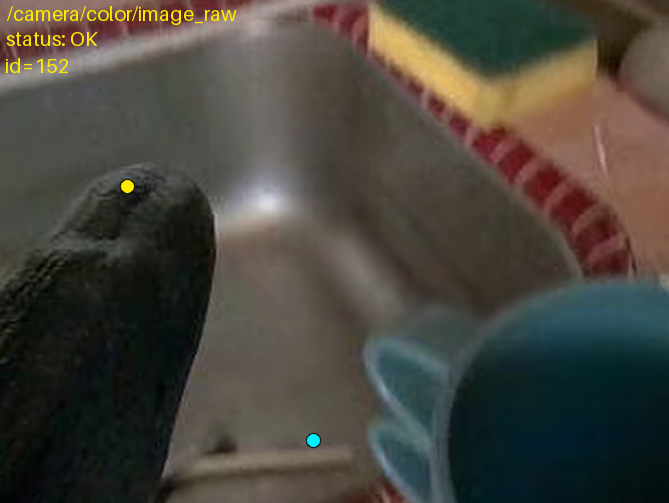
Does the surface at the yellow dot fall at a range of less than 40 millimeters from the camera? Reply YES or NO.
NO
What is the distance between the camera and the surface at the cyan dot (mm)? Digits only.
461
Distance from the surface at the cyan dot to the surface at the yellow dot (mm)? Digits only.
379
